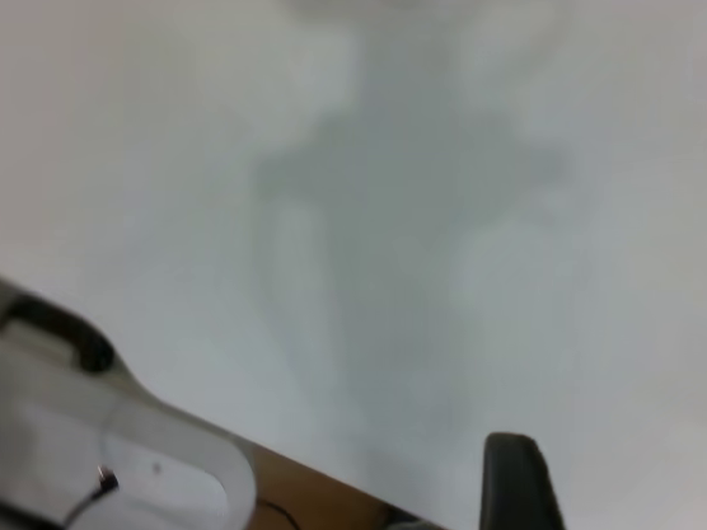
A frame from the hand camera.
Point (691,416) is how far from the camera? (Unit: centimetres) Depth: 46.1 cm.
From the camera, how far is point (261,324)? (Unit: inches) About 16.7 in.
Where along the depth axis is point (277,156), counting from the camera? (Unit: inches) Around 15.6 in.
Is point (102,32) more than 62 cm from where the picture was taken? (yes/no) No.
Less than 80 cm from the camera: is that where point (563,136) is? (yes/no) Yes.
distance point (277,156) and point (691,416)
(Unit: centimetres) Around 28.7 cm.
